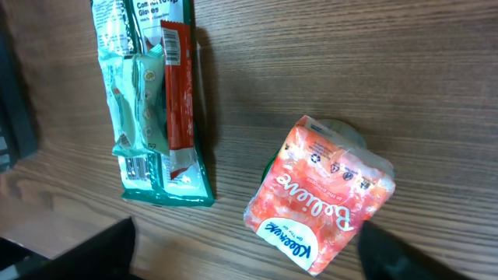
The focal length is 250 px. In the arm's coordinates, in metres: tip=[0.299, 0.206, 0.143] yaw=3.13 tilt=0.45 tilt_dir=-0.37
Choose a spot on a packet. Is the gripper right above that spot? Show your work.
Packet: at (327, 186)
Going straight down, the gripper lands at: (281, 185)
Offset right in the image ≈ 0.024 m
Offset up in the image ≈ 0.004 m
Image right, in the arm's axes = (cos(yaw), sin(yaw)) = (cos(3.13), sin(3.13)) = (-1.000, 0.012)
Image up, in the arm's axes = (-sin(yaw), cos(yaw)) = (-0.012, -1.000)
Move = offset right · image right + offset up · image up = 0.024 · (-1.000, 0.012) + 0.004 · (-0.012, -1.000) = (-0.024, -0.004) m
Target = tip + move = (0.299, 0.206) + (-0.024, -0.004) = (0.275, 0.202) m
Distance to move = √((-0.024)² + (-0.004)²) = 0.024 m
Lined up (within 0.02 m)? 0.024 ≥ 0.02, so no
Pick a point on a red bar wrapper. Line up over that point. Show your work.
Red bar wrapper: at (175, 30)
Going straight down, the gripper lands at: (281, 185)
Offset right in the image ≈ -0.132 m
Offset up in the image ≈ 0.093 m
Image right, in the arm's axes = (cos(yaw), sin(yaw)) = (cos(3.13), sin(3.13)) = (-1.000, 0.012)
Image up, in the arm's axes = (-sin(yaw), cos(yaw)) = (-0.012, -1.000)
Move = offset right · image right + offset up · image up = -0.132 · (-1.000, 0.012) + 0.093 · (-0.012, -1.000) = (0.131, -0.095) m
Target = tip + move = (0.299, 0.206) + (0.131, -0.095) = (0.430, 0.111) m
Distance to move = √(0.131² + (-0.095)²) = 0.162 m
Lined up to begin with (within 0.02 m)? 0.162 ≥ 0.02, so no
